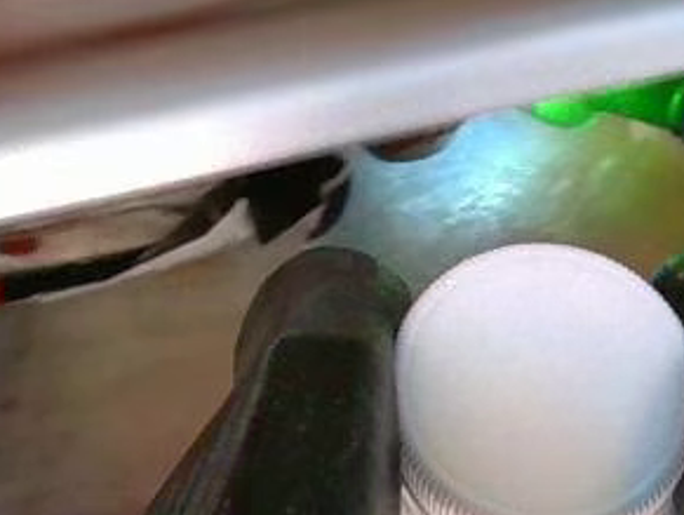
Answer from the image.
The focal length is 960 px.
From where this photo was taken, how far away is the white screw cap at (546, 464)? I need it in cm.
7.8 cm
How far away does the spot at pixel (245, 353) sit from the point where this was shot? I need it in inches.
3.5 in
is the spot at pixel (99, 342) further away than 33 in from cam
no
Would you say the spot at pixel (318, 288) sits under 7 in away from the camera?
yes
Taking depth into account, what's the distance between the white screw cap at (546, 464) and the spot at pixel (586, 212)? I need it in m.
0.317 m
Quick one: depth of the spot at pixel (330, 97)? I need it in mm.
103 mm
